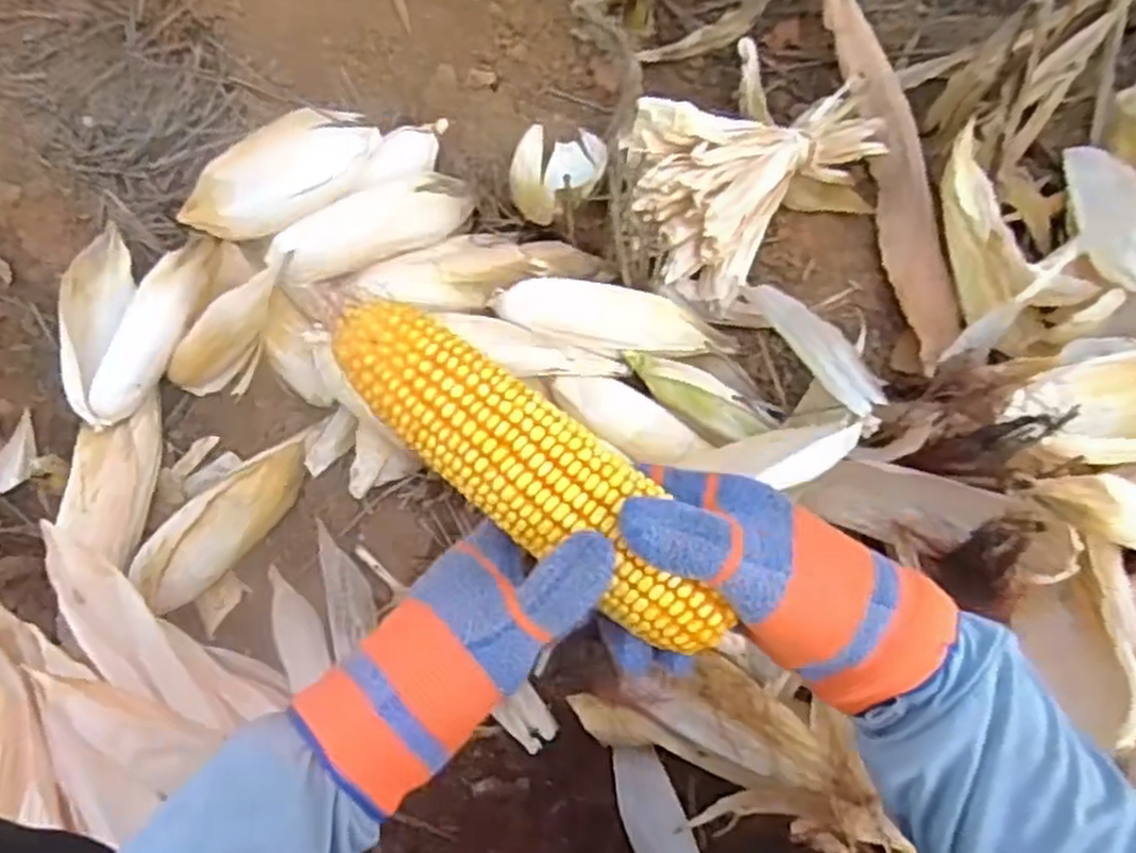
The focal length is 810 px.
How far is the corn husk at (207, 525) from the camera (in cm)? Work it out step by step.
Edges: (136, 590), (306, 438)
Real size: about 23.5 cm
Size in pixels = sqrt((306 - 136)^2 + (590 - 438)^2) = 228 px
Depth = focal length * real size / size in pixels = 810 * 23.5 / 228 = 83.5 cm
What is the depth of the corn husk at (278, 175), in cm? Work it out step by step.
Edges: (187, 227), (367, 126)
Real size: about 22.7 cm
Size in pixels = sqrt((367 - 187)^2 + (227 - 126)^2) = 206 px
Depth = focal length * real size / size in pixels = 810 * 22.7 / 206 = 89.3 cm
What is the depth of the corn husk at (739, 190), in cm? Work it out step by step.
Edges: (625, 151), (883, 151)
Real size: about 27.4 cm
Size in pixels = 883 - 625 = 258 px
Depth = focal length * real size / size in pixels = 810 * 27.4 / 258 = 86.0 cm
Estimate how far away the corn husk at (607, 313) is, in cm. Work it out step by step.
Edges: (494, 299), (721, 349)
Real size: about 23.1 cm
Size in pixels = sqrt((721 - 494)^2 + (349 - 299)^2) = 232 px
Depth = focal length * real size / size in pixels = 810 * 23.1 / 232 = 80.7 cm
